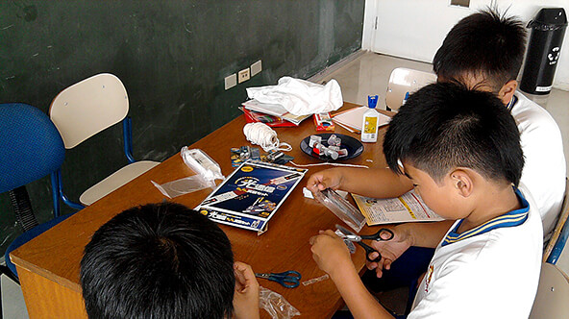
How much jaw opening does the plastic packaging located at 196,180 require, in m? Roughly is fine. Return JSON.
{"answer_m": 0.1}
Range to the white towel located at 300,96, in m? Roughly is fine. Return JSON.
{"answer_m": 2.4}
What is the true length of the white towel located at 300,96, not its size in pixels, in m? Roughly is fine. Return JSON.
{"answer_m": 0.3}
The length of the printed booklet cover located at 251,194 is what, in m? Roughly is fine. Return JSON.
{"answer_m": 0.3}
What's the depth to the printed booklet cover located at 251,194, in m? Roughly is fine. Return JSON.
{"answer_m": 1.9}
